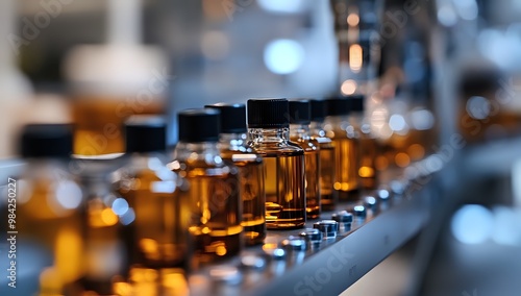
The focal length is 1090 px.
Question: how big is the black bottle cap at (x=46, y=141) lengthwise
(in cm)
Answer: 1.9 centimeters

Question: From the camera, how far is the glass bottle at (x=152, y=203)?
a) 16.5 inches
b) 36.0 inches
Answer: a

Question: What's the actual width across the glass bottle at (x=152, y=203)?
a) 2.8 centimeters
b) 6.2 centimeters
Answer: a

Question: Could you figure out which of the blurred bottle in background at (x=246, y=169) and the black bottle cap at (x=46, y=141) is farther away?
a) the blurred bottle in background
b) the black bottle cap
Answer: a

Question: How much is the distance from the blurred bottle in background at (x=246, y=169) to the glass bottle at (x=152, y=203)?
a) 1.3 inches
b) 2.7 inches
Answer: b

